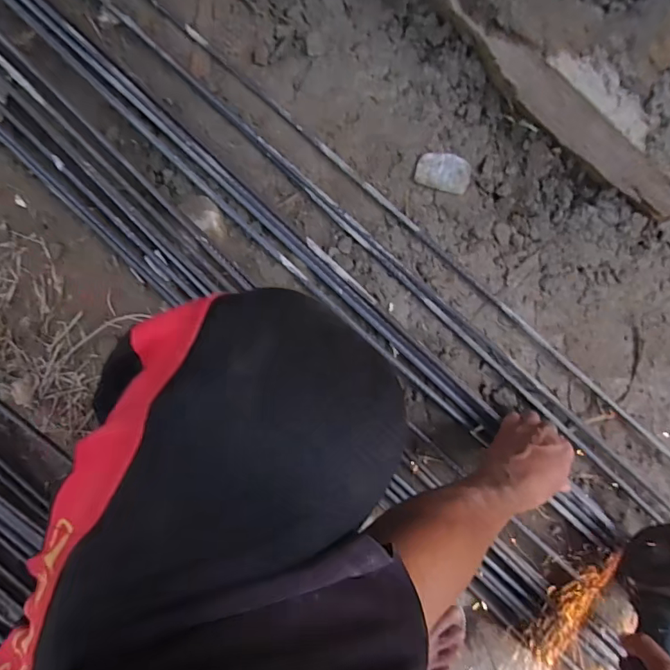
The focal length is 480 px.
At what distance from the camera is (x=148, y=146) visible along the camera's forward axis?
2.029ft

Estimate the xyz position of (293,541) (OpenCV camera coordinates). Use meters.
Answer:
(-0.016, 0.081, 0.183)

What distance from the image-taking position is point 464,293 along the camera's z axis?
0.636 meters

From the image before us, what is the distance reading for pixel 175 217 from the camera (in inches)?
23.41

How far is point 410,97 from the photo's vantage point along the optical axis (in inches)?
25.19

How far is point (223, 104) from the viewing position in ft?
2.049

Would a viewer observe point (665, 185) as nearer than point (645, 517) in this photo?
Yes

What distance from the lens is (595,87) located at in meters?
0.549

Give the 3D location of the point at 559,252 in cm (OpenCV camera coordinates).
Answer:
(28.9, -10.5, 63.3)

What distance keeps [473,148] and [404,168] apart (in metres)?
0.093

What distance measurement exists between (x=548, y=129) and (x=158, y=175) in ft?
1.644

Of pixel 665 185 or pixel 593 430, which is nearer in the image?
pixel 665 185

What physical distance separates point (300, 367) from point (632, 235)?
601mm

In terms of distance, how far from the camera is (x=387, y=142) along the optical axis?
2.109 feet

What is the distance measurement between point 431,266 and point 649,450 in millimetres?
380

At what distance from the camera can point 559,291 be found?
0.641m

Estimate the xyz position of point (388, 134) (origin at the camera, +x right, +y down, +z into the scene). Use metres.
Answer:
(0.070, -0.263, 0.643)

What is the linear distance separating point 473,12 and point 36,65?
0.544m

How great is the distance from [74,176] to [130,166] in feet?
0.238

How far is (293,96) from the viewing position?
0.632 m
